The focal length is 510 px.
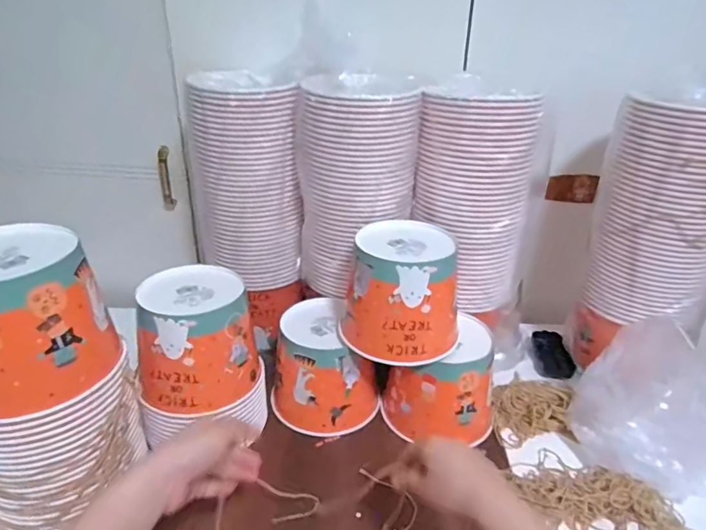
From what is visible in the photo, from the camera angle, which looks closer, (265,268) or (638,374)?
(638,374)

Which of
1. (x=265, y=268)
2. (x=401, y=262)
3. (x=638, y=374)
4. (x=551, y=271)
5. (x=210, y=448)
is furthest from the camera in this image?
(x=551, y=271)

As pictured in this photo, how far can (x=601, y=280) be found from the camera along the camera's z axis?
749mm

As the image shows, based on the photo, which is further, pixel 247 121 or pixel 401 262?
pixel 247 121

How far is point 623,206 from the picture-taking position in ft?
2.27

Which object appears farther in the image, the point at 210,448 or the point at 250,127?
the point at 250,127

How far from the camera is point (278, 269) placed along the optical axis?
79.7cm

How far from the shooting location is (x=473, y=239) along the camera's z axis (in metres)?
0.71

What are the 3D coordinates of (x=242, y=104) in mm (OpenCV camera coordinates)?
(-146, -213, 669)

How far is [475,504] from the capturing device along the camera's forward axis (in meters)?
0.39

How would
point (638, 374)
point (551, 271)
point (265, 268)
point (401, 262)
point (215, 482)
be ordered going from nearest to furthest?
point (215, 482), point (401, 262), point (638, 374), point (265, 268), point (551, 271)

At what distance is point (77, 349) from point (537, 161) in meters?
0.60

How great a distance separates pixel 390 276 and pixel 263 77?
38.9 cm

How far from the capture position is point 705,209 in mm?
635

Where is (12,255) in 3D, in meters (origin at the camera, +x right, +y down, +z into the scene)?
(-0.331, -0.009, 0.491)

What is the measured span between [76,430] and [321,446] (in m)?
0.32

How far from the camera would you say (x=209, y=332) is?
592 mm

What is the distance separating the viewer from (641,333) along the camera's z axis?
0.65m

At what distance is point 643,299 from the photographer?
70.4 cm

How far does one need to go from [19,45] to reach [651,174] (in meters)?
1.35

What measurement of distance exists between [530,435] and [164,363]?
50.1 centimetres

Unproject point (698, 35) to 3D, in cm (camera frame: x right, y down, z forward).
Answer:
(97.8, -64.8, 143.0)

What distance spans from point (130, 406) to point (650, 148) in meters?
0.70
